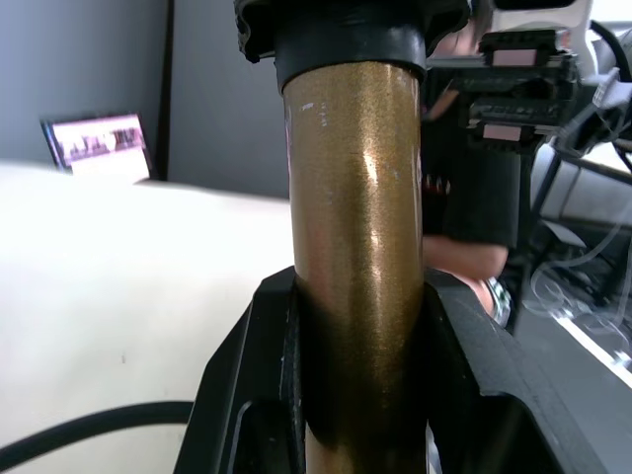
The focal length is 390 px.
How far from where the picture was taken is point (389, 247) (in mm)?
71

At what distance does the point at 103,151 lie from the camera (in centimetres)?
96.3

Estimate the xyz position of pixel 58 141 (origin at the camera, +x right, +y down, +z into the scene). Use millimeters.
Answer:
(-578, -212, 862)

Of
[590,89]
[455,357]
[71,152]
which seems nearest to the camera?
[455,357]

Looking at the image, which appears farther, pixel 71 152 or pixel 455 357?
pixel 71 152

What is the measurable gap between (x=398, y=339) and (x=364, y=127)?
39 mm

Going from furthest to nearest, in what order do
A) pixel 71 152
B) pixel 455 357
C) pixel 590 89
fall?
pixel 71 152 → pixel 590 89 → pixel 455 357

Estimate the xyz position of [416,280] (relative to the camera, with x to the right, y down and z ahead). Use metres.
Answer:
(0.019, 0.009, 0.075)

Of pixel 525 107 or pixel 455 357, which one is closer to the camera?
pixel 455 357

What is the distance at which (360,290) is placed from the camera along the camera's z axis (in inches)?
2.78

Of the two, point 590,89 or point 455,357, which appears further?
point 590,89

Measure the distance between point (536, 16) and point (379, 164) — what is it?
171mm

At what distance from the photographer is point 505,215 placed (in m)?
0.710

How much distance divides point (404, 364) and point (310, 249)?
0.028 metres

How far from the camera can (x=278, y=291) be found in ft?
0.244

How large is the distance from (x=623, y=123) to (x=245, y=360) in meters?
0.301

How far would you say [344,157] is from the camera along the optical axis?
2.76 inches

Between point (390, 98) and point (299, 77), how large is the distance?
18 mm

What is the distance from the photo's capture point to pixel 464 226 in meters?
0.735

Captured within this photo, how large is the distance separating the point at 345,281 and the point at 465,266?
730mm

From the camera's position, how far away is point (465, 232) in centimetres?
73.3

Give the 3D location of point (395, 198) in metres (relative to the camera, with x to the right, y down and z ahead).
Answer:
(0.015, -0.007, 0.071)

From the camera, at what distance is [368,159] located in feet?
0.228
